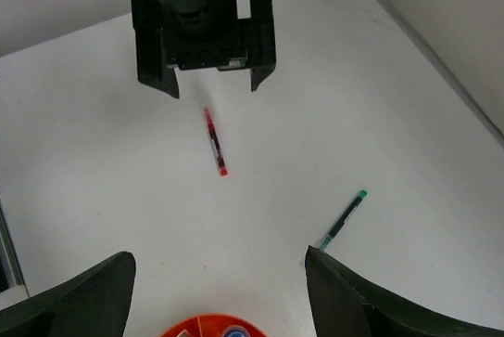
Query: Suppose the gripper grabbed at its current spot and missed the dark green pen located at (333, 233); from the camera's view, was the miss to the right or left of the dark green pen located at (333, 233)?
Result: Left
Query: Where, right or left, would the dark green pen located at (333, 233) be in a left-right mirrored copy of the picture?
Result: Left
